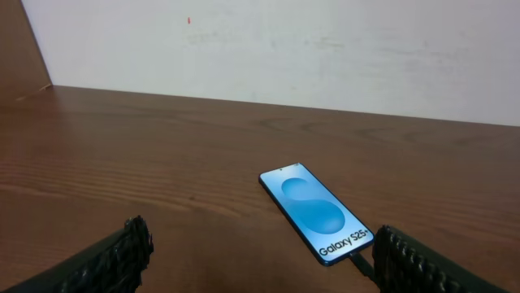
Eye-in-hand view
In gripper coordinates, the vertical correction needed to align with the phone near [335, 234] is 14.7 centimetres down.
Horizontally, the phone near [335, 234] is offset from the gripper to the right.
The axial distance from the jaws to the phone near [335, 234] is 15.2 centimetres.
